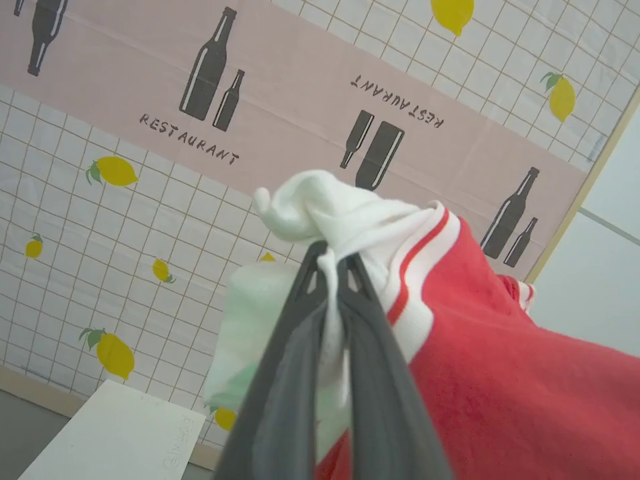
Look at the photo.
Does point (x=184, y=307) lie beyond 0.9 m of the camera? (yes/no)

No

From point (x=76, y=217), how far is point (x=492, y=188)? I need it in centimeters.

About 76.8 cm

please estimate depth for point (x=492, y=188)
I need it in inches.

About 23.7 in

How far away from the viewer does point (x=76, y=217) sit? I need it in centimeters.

About 58.0 cm

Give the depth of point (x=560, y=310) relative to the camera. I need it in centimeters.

About 82.3 cm

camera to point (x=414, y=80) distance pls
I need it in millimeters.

About 554 mm

